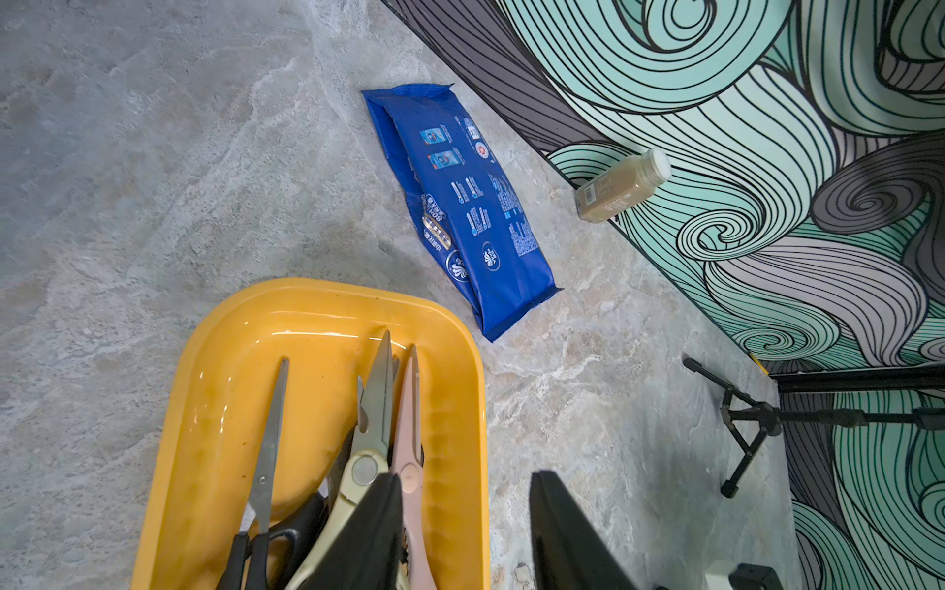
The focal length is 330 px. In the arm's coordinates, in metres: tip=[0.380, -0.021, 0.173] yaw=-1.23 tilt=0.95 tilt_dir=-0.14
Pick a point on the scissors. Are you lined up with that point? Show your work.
Scissors: pixel (365, 465)
Spot straight below the gripper: (341, 453)
Offset right in the image ≈ 0.011 m
Offset up in the image ≈ -0.006 m
Image right, in the arm's axes = (cos(yaw), sin(yaw)) = (cos(-1.23), sin(-1.23)) = (0.334, -0.942)
Image up, in the arm's axes = (-sin(yaw), cos(yaw)) = (0.942, 0.334)
Move = offset right * image right + offset up * image up = 0.011 * (0.334, -0.942) + (-0.006) * (0.942, 0.334) = (-0.002, -0.012) m
Goal = tip + move = (0.380, -0.021) + (-0.002, -0.012) = (0.378, -0.033) m
Distance to move = sqrt((-0.002)^2 + (-0.012)^2) = 0.012 m
Lined up (within 0.02 m)? 0.012 < 0.02, so yes
